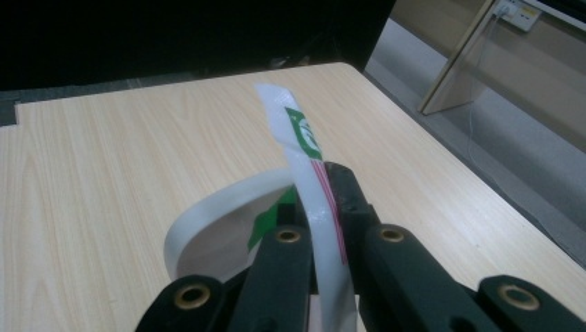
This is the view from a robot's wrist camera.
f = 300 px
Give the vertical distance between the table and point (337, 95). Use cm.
0.0 centimeters
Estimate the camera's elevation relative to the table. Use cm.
28.3 centimeters
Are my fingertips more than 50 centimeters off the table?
no
